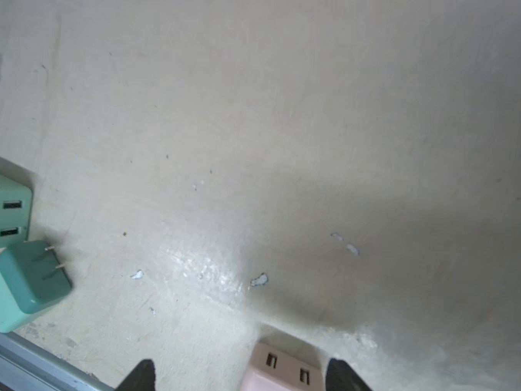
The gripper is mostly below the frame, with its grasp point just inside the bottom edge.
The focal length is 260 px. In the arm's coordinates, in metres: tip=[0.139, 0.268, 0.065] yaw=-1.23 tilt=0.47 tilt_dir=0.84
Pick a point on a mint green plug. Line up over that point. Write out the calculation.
Mint green plug: pixel (24, 283)
Spot straight below the gripper: (267, 317)
Gap right in the picture ≈ -0.147 m
Gap up in the picture ≈ 0.015 m
Picture right, in the arm's axes = (cos(yaw), sin(yaw)) = (cos(-1.23), sin(-1.23)) = (0.334, -0.942)
Picture up, in the arm's axes = (-sin(yaw), cos(yaw)) = (0.942, 0.334)
Move = gap right · picture right + gap up · picture up = -0.147 · (0.334, -0.942) + 0.015 · (0.942, 0.334) = (-0.035, 0.143) m
New position = tip + move = (0.139, 0.268) + (-0.035, 0.143) = (0.104, 0.411) m
Length of the move = √((-0.035)² + 0.143²) = 0.147 m
Lined up before the move (within 0.02 m)? 0.147 ≥ 0.02, so no
